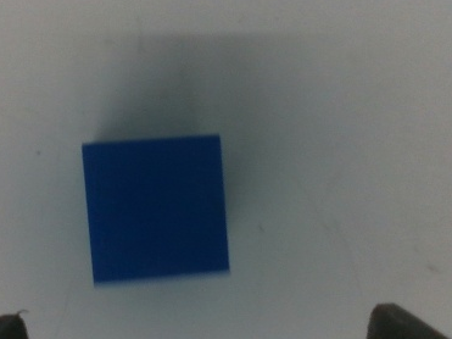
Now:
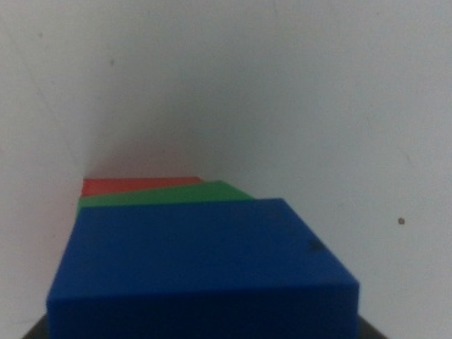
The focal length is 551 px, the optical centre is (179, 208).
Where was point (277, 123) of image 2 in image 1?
out of view
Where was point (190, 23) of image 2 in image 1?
out of view
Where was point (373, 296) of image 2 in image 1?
out of view
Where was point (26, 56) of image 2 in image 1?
out of view
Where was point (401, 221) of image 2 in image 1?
out of view
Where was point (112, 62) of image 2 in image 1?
out of view
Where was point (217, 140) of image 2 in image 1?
out of view
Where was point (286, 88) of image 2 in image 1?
out of view
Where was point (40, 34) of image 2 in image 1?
out of view
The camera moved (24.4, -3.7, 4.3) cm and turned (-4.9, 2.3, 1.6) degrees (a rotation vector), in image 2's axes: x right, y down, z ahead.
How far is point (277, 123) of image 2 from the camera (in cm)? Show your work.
In image 1: out of view, so can't triangulate
Depth ~ 24.4 cm
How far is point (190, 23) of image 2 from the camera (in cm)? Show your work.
In image 1: out of view, so can't triangulate
Depth ~ 23.1 cm
